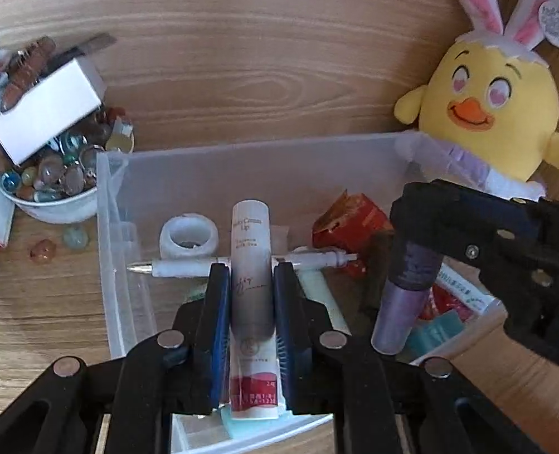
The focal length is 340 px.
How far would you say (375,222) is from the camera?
0.819 feet

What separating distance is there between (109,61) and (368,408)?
0.882 feet

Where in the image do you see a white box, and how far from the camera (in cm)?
(48,115), 16.1 cm

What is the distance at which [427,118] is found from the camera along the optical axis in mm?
310

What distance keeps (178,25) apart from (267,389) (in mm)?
246

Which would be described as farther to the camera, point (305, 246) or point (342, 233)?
point (305, 246)

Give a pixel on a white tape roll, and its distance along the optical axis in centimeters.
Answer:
(188, 236), 21.0 centimeters

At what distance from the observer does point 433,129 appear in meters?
0.30

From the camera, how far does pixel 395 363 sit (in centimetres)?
7.8

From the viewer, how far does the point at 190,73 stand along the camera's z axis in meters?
0.25

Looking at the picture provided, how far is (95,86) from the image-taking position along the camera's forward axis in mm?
177

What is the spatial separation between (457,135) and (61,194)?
0.32 metres

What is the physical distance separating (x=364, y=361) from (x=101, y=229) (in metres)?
0.12

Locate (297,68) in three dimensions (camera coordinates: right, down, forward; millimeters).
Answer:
(18, -142, 286)

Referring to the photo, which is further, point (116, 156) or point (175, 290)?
point (175, 290)

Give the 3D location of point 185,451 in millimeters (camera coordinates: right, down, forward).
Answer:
(-29, 76, 93)

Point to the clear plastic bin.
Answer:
(120,274)

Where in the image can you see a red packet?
(351,221)

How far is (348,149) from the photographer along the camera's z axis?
24.1 centimetres

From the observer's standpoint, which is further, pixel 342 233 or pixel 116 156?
pixel 342 233

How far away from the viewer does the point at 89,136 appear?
7.94 inches

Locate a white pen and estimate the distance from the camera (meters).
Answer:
[187,267], 0.192 meters

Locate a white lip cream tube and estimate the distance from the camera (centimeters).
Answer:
(252, 268), 11.8 centimeters
